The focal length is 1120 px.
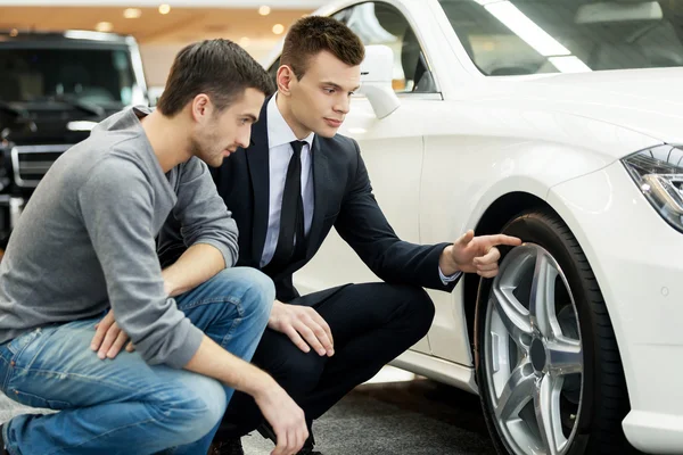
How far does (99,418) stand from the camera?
236 cm

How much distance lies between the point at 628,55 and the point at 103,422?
77.1 inches

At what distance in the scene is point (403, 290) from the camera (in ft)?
10.1

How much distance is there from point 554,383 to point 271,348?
71 centimetres

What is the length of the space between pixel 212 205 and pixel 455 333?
2.75 ft

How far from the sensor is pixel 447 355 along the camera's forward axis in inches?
127

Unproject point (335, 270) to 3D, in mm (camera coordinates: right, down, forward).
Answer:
(-21, 143, 3756)

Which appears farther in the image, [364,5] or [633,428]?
[364,5]

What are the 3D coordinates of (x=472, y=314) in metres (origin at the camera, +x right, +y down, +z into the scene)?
(0.37, 0.24, 3.13)

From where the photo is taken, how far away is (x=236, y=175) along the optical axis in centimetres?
301

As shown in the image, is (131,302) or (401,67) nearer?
(131,302)

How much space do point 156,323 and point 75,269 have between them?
0.92 feet

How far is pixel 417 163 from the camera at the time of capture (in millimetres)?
3254

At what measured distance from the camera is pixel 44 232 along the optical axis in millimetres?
2375

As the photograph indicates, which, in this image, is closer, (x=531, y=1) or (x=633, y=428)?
(x=633, y=428)

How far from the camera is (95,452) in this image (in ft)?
7.89

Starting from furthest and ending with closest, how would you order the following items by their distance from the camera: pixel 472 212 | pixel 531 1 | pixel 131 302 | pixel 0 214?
pixel 0 214 > pixel 531 1 > pixel 472 212 > pixel 131 302

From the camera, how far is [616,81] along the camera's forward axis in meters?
2.83

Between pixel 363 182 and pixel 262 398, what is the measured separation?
1.06 meters

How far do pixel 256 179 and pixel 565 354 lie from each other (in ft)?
3.09

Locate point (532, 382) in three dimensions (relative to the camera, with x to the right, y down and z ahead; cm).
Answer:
(49, 40, 285)

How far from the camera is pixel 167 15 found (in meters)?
23.2

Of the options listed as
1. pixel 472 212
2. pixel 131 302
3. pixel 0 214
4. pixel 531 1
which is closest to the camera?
pixel 131 302
